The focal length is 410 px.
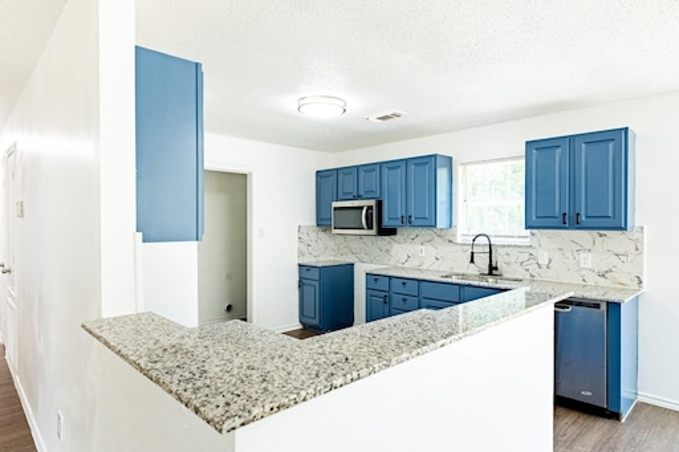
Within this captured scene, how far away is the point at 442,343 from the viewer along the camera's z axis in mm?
1145

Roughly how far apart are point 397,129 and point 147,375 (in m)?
3.90

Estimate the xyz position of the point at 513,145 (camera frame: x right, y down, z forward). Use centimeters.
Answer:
(171, -79, 403)

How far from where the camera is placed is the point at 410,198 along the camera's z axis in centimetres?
452

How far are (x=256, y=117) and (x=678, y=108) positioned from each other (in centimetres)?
346

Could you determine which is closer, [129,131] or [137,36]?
[129,131]

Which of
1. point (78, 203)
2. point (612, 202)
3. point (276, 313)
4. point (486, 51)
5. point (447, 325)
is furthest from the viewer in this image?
point (276, 313)

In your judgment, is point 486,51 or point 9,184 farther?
point 9,184

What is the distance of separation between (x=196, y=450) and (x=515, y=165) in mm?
3980

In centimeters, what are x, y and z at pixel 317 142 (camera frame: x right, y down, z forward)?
(-27, -104, 514)

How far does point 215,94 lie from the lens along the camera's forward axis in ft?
10.7

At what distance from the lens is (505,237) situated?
413 cm

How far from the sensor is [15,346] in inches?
133

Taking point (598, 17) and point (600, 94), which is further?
point (600, 94)

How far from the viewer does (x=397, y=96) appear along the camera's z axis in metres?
3.26

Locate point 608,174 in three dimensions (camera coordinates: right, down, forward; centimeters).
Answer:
(204, -39, 310)

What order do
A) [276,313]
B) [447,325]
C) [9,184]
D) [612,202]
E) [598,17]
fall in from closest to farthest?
[447,325] → [598,17] → [612,202] → [9,184] → [276,313]

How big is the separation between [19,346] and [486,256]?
4.16 m

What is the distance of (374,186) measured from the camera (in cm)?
489

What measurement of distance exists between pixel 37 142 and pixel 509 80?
3.10m

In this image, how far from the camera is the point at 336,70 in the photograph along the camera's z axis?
273cm

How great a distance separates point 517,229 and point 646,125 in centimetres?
134

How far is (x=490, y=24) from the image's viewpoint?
2.09m
